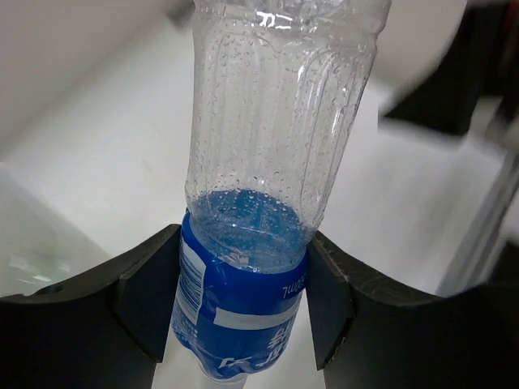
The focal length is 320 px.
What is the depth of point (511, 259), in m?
0.416
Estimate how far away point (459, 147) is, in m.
0.556
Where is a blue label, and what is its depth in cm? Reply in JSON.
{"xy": [233, 318], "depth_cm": 11.5}
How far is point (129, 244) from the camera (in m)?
0.482
